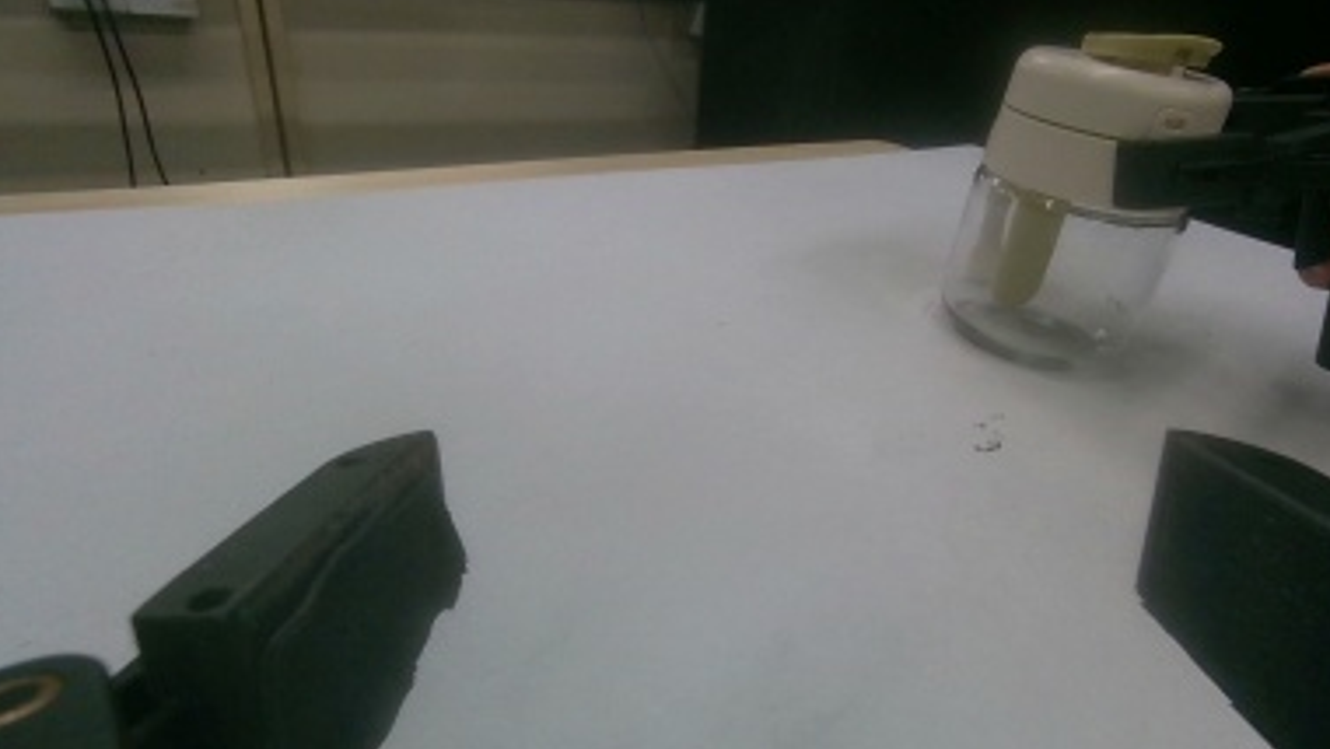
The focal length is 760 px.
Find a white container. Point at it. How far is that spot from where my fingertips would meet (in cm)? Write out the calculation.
Where the fingertips would meet: pixel (782, 464), depth ≈ 11.4 cm
White container: pixel (1058, 257), depth ≈ 29.5 cm
Ahead = object depth - fingertip depth = 29.5 - 11.4 = 18.1 cm
Right of the fingertips ≈ 12.3 cm
Down from the fingertips ≈ -6.8 cm
Distance = √(ahead² + right² + down²) = √(18.1² + 12.3² + (-6.8)²) = 22.9 cm
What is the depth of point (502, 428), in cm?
23.4
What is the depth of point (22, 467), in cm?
19.2
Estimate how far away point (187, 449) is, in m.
0.206
